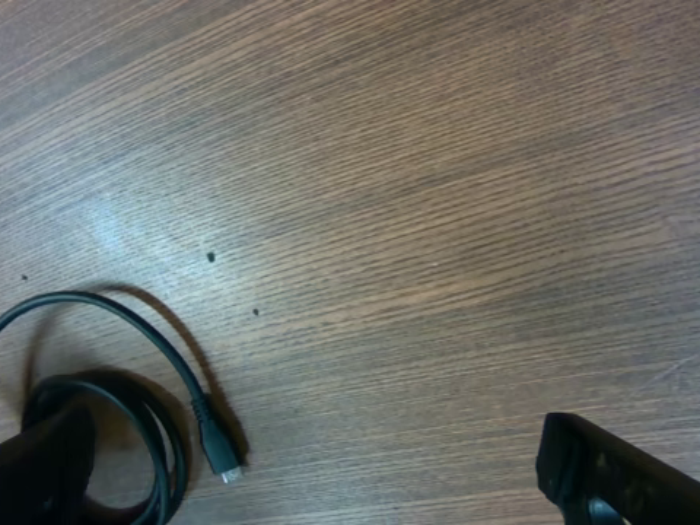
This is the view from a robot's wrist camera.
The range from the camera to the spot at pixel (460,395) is 0.208 metres.
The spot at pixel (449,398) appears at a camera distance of 0.209 metres.
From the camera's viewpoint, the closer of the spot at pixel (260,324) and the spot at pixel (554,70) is the spot at pixel (554,70).
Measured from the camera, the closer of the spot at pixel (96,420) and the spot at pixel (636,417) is the spot at pixel (636,417).
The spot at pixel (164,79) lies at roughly 0.218 metres from the camera.
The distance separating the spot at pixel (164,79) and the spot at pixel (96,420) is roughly 0.182 metres.
